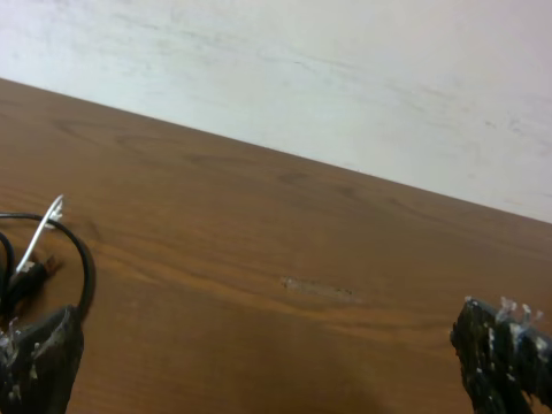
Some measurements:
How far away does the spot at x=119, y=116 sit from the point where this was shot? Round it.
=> approximately 0.58 meters
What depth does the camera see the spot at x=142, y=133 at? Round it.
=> approximately 0.55 meters
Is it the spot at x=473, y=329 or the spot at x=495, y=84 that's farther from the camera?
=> the spot at x=495, y=84
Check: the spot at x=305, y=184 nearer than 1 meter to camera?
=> yes
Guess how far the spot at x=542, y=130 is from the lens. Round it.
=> approximately 0.58 meters
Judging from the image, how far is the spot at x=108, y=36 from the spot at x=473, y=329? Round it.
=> approximately 0.62 meters
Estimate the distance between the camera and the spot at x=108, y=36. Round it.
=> approximately 0.55 meters
